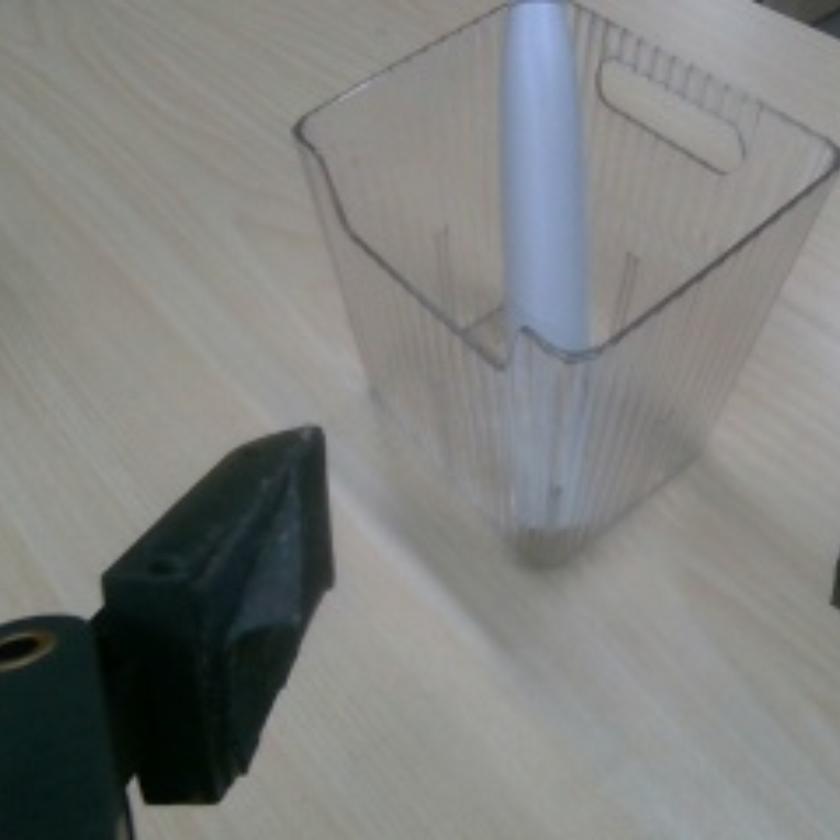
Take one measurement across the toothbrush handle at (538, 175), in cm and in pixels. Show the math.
Real span ≈ 2.3 cm
Endpoints: (502, 175), (586, 175)
Apparent span = 586 - 502 = 84 px
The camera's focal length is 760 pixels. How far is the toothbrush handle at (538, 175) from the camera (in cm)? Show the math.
Distance from the camera = focal length · real span / apparent span = 760 · 2.3 / 84 = 20.8 cm
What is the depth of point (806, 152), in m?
0.182
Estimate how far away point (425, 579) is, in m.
0.234
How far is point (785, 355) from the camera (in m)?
0.294
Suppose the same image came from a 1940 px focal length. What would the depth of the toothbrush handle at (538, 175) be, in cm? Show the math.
Distance from the camera = focal length · real span / apparent span = 1940 · 2.3 / 84 = 53.1 cm
